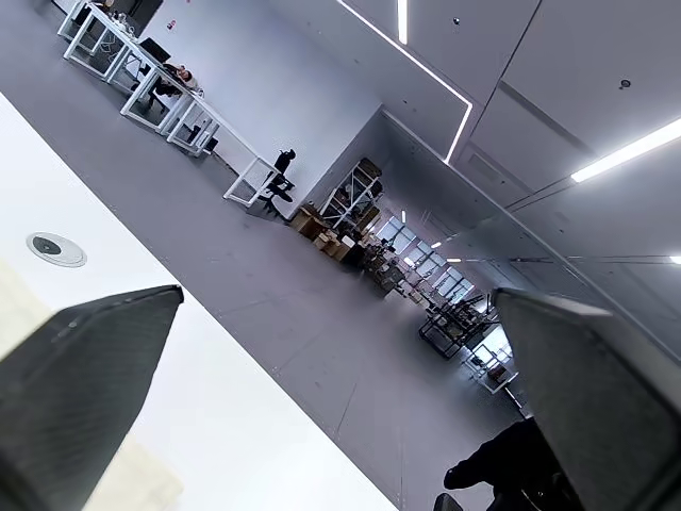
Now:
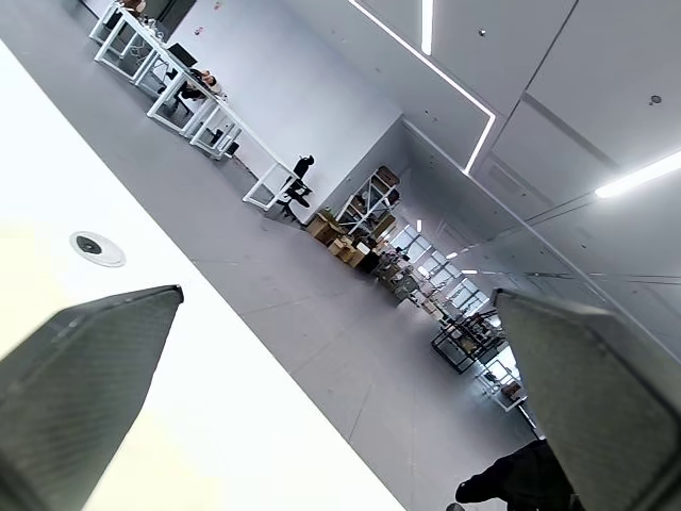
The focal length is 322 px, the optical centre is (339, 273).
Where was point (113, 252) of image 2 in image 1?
[72, 252]
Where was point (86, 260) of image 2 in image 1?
[44, 261]
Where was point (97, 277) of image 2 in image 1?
[57, 278]
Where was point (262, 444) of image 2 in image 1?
[228, 433]
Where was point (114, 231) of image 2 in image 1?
[72, 230]
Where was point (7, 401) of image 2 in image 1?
on the gripper
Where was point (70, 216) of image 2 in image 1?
[28, 218]
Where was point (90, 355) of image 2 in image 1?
on the gripper
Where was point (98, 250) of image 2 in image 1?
[57, 251]
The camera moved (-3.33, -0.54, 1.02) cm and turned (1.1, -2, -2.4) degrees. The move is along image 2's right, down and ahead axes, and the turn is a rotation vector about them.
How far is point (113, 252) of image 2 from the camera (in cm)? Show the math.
Match in image 1: (72, 252)
Lens distortion: small
With the camera's turn undone = (72, 252) rotated by (-1.1, 2, 2.4) degrees = (92, 248)
Disparity in x = 92 - 113 = -21 px
Pixels from centre = 92 - 339 = -247 px
Depth = (focal length * move right - pixels from centre * move ahead) / disparity = (322 * (-3.33) - (-247) * 1.02) / (-21) = (-1072.26 - (-251.94)) / (-21) = -820.32 / (-21) = 39.1 cm
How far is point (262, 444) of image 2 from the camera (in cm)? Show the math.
Match in image 1: (228, 433)
Lens distortion: small
With the camera's turn undone = (228, 433) rotated by (-1.1, 2, 2.4) degrees = (233, 434)
Disparity in x = 233 - 262 = -29 px
Pixels from centre = 233 - 339 = -106 px
Depth = (focal length * move right - pixels from centre * move ahead) / disparity = (322 * (-3.33) - (-106) * 1.02) / (-29) = (-1072.26 - (-108.12)) / (-29) = -964.14 / (-29) = 33.2 cm
